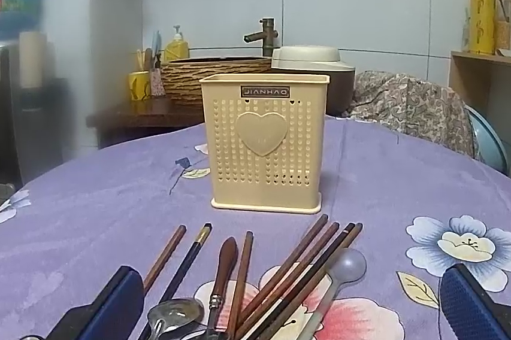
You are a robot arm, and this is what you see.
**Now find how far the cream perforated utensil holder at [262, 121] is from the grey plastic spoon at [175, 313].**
About 8.7 inches apart.

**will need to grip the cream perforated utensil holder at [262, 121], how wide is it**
About 5.1 inches.

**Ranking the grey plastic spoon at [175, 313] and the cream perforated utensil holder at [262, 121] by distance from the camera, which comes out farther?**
Probably the cream perforated utensil holder.

